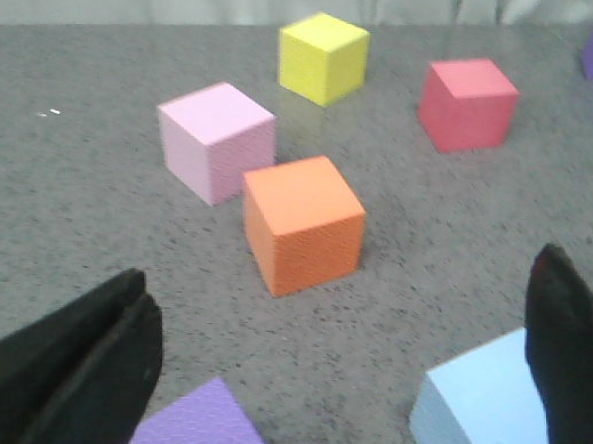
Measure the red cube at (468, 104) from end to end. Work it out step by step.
Physical size: about 9.1 cm
Edges: (418, 108), (516, 102)
Size in pixels = sqrt((516 - 418)^2 + (108 - 102)^2) = 98 px
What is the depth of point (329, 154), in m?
0.481
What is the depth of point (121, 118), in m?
0.494
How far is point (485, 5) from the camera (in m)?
0.709
